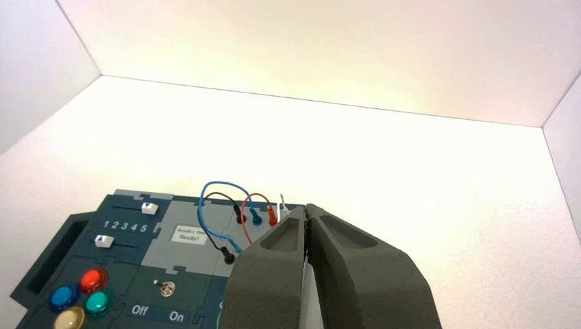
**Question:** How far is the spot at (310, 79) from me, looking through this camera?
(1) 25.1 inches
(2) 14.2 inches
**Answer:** (1)

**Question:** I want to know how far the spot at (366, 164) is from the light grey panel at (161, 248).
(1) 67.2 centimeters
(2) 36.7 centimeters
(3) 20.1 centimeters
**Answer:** (2)

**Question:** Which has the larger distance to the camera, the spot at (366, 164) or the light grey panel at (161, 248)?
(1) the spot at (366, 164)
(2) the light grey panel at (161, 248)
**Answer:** (1)

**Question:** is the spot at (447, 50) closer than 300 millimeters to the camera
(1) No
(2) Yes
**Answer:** (1)

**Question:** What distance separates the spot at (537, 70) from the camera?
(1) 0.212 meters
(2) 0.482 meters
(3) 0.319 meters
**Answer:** (2)

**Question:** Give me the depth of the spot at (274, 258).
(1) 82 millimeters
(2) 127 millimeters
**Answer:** (1)

